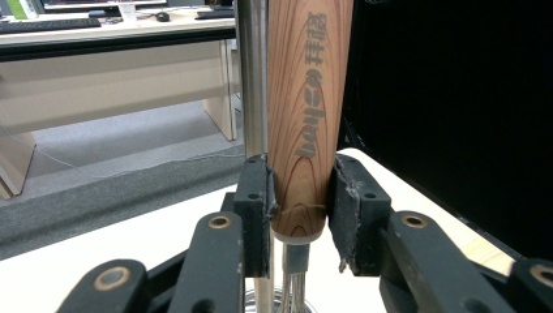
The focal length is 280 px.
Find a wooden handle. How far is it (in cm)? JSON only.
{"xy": [309, 22], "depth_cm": 8.2}
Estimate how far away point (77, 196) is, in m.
1.373
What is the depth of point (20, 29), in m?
1.086
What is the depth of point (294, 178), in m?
0.096
